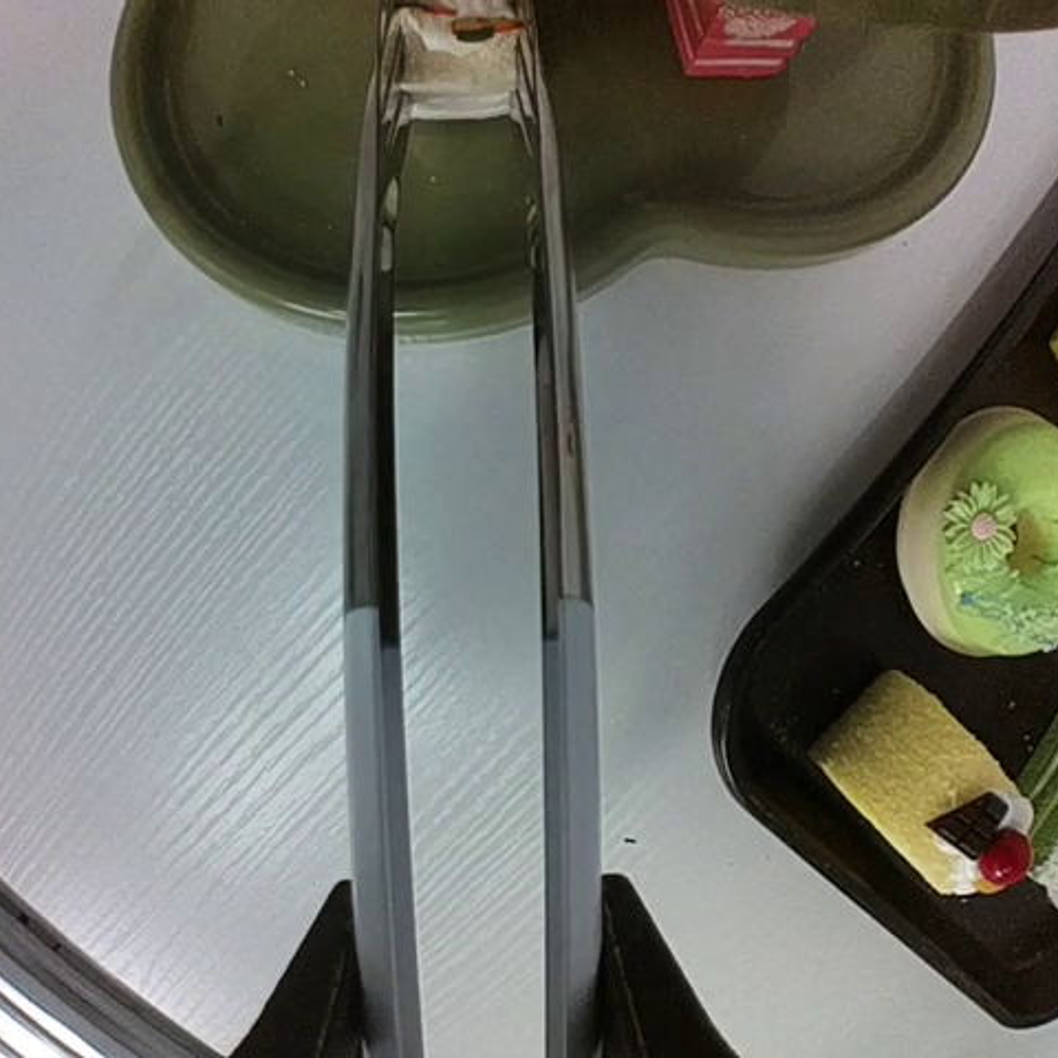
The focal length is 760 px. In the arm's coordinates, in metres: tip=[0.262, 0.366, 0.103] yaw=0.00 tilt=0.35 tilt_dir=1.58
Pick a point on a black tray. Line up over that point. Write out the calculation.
Black tray: pixel (770, 750)
Going straight down, the gripper lands at: (485, 681)
Error right in the image ≈ 0.079 m
Error up in the image ≈ -0.022 m
Image right, in the arm's axes = (cos(yaw), sin(yaw)) = (cos(0.00), sin(0.00)) = (1.000, 0.000)
Image up, in the arm's axes = (-sin(yaw), cos(yaw)) = (0.000, 1.000)
Move = error right * image right + error up * image up = 0.079 * (1.000, 0.000) + (-0.022) * (0.000, 1.000) = (0.079, -0.022) m
Goal = tip + move = (0.262, 0.366) + (0.079, -0.022) = (0.341, 0.344) m
Distance to move = sqrt(0.079^2 + (-0.022)^2) = 0.082 m
Already lined up (within 0.02 m)? 0.082 >= 0.02, so no
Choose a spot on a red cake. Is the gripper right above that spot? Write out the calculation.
Red cake: pixel (737, 34)
Going straight down, the gripper lands at: (485, 681)
Error right in the image ≈ 0.061 m
Error up in the image ≈ 0.160 m
Image right, in the arm's axes = (cos(yaw), sin(yaw)) = (cos(0.00), sin(0.00)) = (1.000, 0.000)
Image up, in the arm's axes = (-sin(yaw), cos(yaw)) = (0.000, 1.000)
Move = error right * image right + error up * image up = 0.061 * (1.000, 0.000) + 0.160 * (0.000, 1.000) = (0.061, 0.160) m
Goal = tip + move = (0.262, 0.366) + (0.061, 0.160) = (0.323, 0.526) m
Distance to move = sqrt(0.061^2 + 0.160^2) = 0.171 m
Lined up (within 0.02 m)? 0.171 >= 0.02, so no
